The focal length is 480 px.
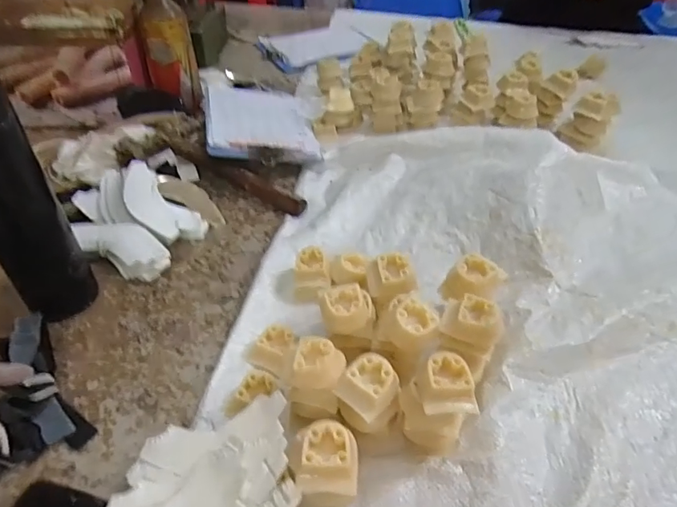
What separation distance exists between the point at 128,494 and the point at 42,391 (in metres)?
0.123

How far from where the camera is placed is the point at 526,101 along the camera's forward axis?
0.649 metres

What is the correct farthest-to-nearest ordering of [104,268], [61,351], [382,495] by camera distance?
[104,268], [61,351], [382,495]

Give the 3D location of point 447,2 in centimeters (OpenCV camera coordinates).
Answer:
(51.6, -118.1, 226.1)

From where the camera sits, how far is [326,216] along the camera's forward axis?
0.553m

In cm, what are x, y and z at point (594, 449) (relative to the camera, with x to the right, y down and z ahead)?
(19.5, 15.0, 36.6)

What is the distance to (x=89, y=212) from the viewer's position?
0.564 meters

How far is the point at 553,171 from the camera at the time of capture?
546 millimetres

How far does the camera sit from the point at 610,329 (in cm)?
43.5

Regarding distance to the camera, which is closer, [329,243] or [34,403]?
[34,403]

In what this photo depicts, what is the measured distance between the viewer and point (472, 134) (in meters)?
0.579

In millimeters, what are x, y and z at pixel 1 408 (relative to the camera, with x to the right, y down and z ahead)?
(-252, 116, 359)

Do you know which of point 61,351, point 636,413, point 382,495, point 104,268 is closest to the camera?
point 382,495

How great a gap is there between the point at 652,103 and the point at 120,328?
83.9 cm

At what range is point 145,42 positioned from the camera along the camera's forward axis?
688mm

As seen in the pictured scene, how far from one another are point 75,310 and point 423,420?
34.7 centimetres

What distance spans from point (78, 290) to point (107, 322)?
41mm

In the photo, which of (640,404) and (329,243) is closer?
(640,404)

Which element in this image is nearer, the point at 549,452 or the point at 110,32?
the point at 549,452

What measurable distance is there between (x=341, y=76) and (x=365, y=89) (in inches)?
2.63

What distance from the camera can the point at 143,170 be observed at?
57.5cm

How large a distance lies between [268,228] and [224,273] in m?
0.084

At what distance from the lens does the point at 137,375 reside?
1.380 feet
